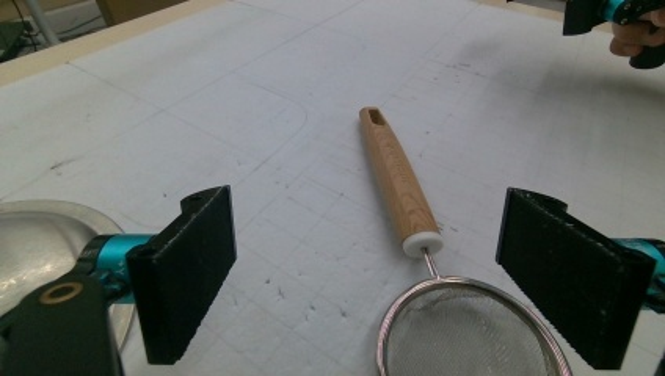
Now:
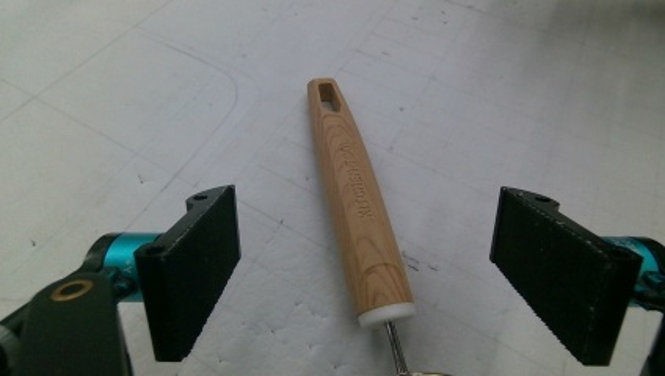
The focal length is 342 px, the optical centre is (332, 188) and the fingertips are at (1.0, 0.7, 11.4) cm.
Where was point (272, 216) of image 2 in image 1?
[335, 191]
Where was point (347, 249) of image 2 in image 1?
[394, 203]
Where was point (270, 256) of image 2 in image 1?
[334, 214]
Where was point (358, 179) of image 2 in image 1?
[400, 163]
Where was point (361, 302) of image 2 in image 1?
[405, 231]
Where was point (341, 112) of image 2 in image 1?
[386, 126]
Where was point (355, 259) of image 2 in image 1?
[400, 206]
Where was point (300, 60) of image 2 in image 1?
[351, 98]
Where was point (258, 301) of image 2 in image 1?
[325, 240]
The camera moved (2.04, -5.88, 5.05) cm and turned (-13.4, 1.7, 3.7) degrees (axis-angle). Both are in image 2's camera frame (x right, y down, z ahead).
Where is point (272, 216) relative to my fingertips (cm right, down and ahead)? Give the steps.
Same point in image 1: (335, 191)
Lens distortion: small
Corrected for the turn = (335, 191) rotated by (13.4, -1.7, -3.7) degrees = (322, 110)
Disparity in y = 110 − 216 = -106 px
Pixels from centre = 110 − 188 = -78 px
Depth = (focal length × move down − pixels from centre × move ahead) ÷ disparity = (342 × (-5.88) − (-78) × 5.05) ÷ (-106) = (-2010.96 − (-393.9)) ÷ (-106) = -1617.06 ÷ (-106) = 15.3 cm
Right of the camera = (x − centre x) × depth ÷ focal length = (272 − 332) × 15.3 ÷ 342 = -2.7 cm
Down from the camera = (y − centre y) × depth ÷ focal length = (216 − 188) × 15.3 ÷ 342 = 1.3 cm
Offset = (right, down, depth) − fingertips = (-2.7, 1.3, 15.3) − (1.0, 0.7, 11.4) = (-3.7, 0.6, 3.9) cm
Between the fingers? no
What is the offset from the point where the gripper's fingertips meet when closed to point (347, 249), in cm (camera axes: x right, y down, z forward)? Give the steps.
Same point in image 1: (394, 203)
Lens distortion: small
Corrected for the turn = (394, 203) rotated by (13.4, -1.7, -3.7) degrees = (383, 119)
Disparity in y = 119 − 249 = -130 px
Pixels from centre = 119 − 188 = -69 px
Depth = (focal length × move down − pixels from centre × move ahead) ÷ disparity = (342 × (-5.88) − (-69) × 5.05) ÷ (-130) = (-2010.96 − (-348.45)) ÷ (-130) = -1662.51 ÷ (-130) = 12.8 cm
Right of the camera = (x − centre x) × depth ÷ focal length = (347 − 332) × 12.8 ÷ 342 = 0.6 cm
Down from the camera = (y − centre y) × depth ÷ focal length = (249 − 188) × 12.8 ÷ 342 = 2.3 cm
Offset = (right, down, depth) − fingertips = (0.6, 2.3, 12.8) − (1.0, 0.7, 11.4) = (-0.4, 1.6, 1.4) cm
Between the fingers? no
